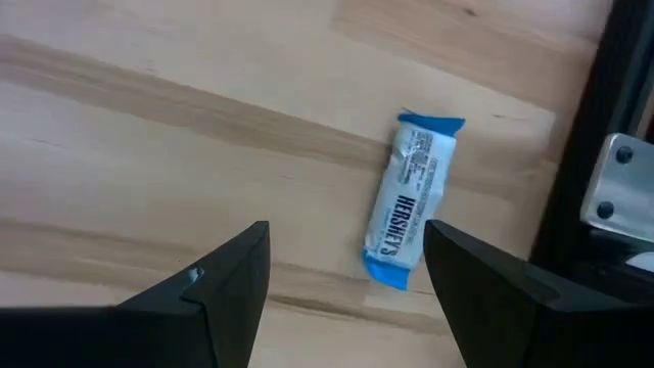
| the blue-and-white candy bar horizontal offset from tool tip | 1.3in right |
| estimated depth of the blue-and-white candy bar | 6.5in |
